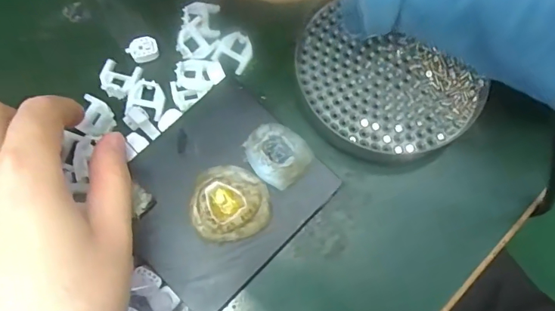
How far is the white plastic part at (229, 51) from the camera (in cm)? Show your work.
Opposite edges: (216, 41), (250, 61)
Actual size ≈ 2.4 cm
Apparent size = sqrt((250 - 216)^2 + (61 - 41)^2) = 39 px
Focal length ≈ 460 px
Distance from the camera = focal length * actual size / apparent size = 460 * 2.4 / 39 = 28.3 cm
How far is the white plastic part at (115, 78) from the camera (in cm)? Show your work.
Opposite edges: (102, 67), (140, 78)
Actual size ≈ 2.4 cm
Apparent size = sqrt((140 - 102)^2 + (78 - 67)^2) = 40 px
Distance from the camera = focal length * actual size / apparent size = 460 * 2.4 / 40 = 27.6 cm
